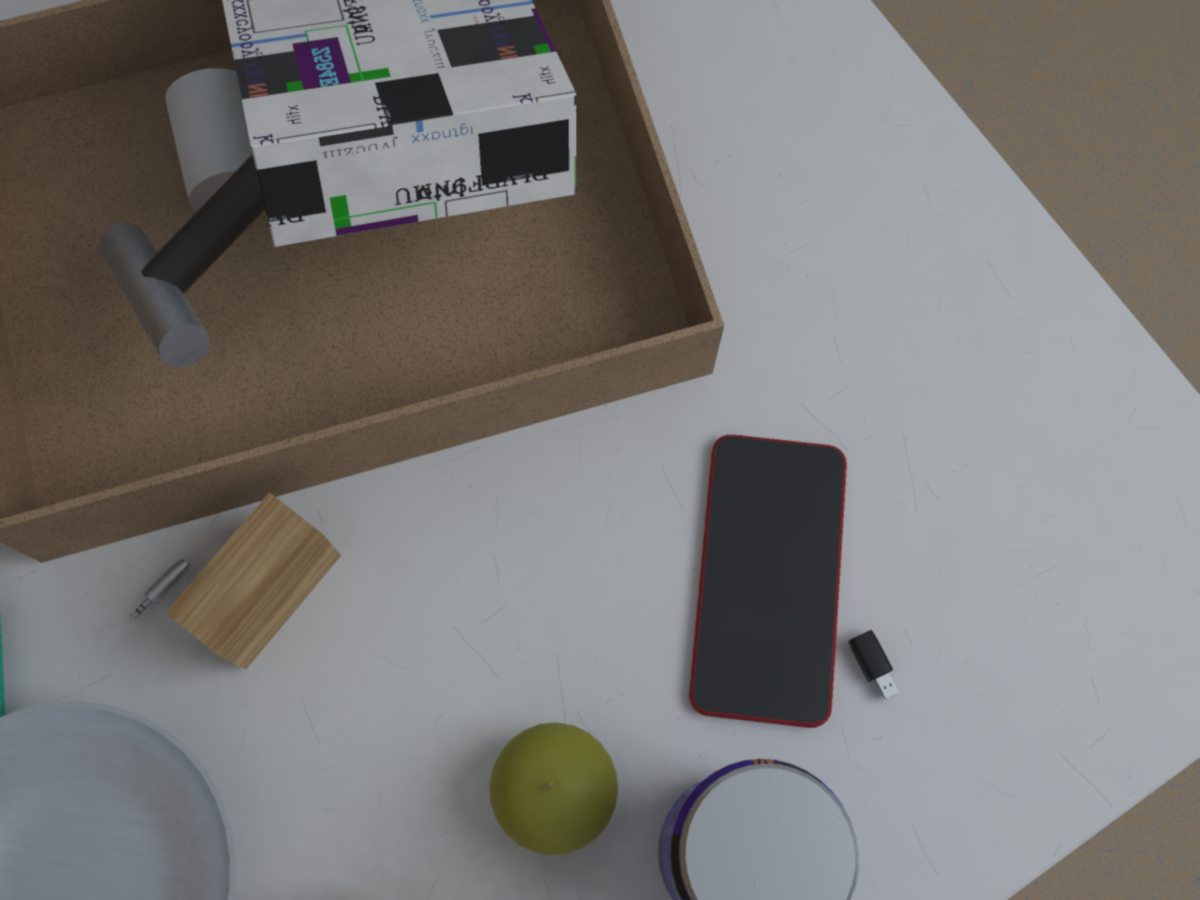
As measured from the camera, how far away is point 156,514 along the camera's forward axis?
0.72 metres

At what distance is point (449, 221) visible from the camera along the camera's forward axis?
0.80 meters

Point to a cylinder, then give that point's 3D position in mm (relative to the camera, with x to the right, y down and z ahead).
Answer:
[208, 130], at (-227, -186, 761)

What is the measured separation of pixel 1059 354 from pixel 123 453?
55.3 cm

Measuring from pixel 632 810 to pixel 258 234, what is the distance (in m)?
0.41

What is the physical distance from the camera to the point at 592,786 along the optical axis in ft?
2.14

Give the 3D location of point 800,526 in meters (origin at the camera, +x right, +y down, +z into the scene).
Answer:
(0.113, 0.043, 0.741)

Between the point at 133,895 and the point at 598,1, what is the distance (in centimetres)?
56.3

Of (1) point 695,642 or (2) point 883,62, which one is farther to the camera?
(2) point 883,62

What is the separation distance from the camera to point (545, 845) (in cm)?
65.4

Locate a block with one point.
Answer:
(255, 582)

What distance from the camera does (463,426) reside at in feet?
2.41

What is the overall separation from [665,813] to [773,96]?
44.5 cm

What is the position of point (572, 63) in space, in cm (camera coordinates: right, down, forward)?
(-1.8, -24.6, 83.4)

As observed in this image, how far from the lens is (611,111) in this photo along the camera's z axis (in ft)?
2.70

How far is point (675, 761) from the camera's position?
71.2 cm

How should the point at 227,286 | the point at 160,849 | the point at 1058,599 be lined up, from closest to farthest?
the point at 160,849 < the point at 1058,599 < the point at 227,286

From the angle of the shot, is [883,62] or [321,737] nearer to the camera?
[321,737]

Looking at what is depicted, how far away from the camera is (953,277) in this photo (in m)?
0.80
